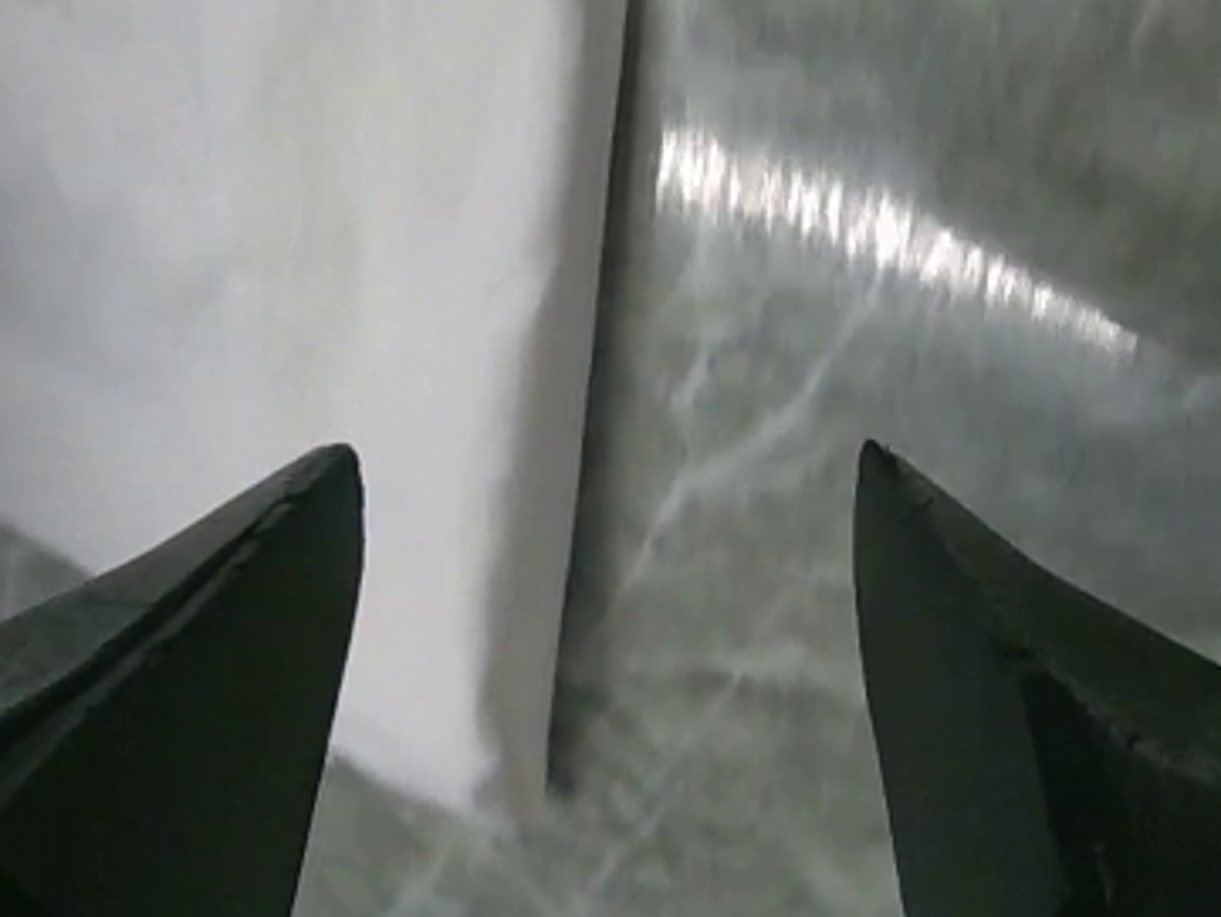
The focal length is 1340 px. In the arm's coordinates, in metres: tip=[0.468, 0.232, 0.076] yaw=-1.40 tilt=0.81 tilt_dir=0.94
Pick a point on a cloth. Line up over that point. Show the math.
Cloth: at (167, 59)
Going straight down, the gripper lands at: (855, 334)
Gap right in the picture ~ -0.155 m
Gap up in the picture ~ 0.028 m
Picture right, in the arm's axes = (cos(yaw), sin(yaw)) = (cos(-1.40), sin(-1.40)) = (0.170, -0.985)
Picture up, in the arm's axes = (-sin(yaw), cos(yaw)) = (0.985, 0.170)
Move = gap right * picture right + gap up * picture up = -0.155 * (0.170, -0.985) + 0.028 * (0.985, 0.170) = (0.001, 0.157) m
Goal = tip + move = (0.468, 0.232) + (0.001, 0.157) = (0.469, 0.389) m
Distance to move = sqrt(0.001**2 + 0.157**2) = 0.157 m
Lined up before the move (within 0.02 m)? 0.157 >= 0.02, so no
